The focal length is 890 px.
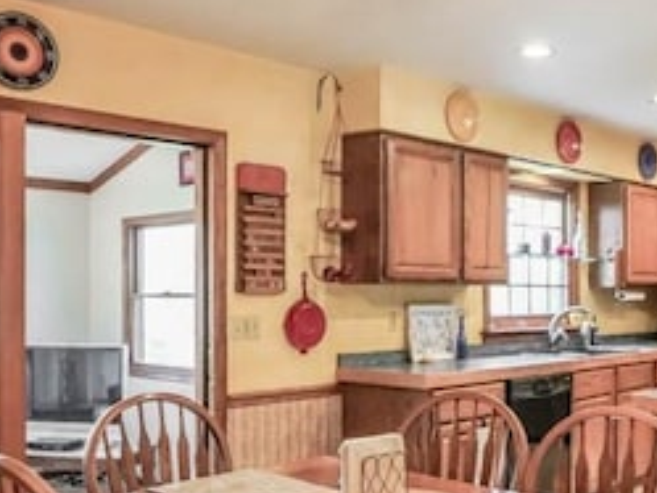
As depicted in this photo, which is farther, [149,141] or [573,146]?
[573,146]

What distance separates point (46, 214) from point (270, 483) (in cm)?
483

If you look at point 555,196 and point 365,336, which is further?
point 555,196

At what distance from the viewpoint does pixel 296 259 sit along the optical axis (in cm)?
433

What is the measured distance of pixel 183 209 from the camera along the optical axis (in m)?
6.27

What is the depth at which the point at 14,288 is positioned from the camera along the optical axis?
343cm

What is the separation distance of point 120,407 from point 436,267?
2166 mm

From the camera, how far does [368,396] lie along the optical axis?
429 cm

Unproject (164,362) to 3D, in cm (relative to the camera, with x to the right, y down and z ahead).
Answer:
(-110, 82, 636)

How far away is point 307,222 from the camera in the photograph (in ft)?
14.4

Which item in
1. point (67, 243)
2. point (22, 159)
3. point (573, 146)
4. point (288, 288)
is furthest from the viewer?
point (67, 243)

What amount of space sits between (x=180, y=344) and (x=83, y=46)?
289cm

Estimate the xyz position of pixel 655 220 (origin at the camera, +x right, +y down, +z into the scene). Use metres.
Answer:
(2.35, -0.19, 6.20)

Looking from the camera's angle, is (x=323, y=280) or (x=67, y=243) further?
(x=67, y=243)

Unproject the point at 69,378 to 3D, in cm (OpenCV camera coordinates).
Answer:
(-167, 89, 613)

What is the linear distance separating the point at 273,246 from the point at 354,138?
0.69 m

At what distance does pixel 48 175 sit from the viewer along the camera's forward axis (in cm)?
683

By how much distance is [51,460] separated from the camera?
18.3ft

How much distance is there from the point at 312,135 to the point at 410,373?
124cm

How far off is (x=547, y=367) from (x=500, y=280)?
0.57m

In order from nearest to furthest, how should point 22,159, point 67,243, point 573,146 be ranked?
point 22,159 → point 573,146 → point 67,243

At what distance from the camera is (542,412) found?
456cm

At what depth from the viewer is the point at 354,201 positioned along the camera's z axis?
4406 mm
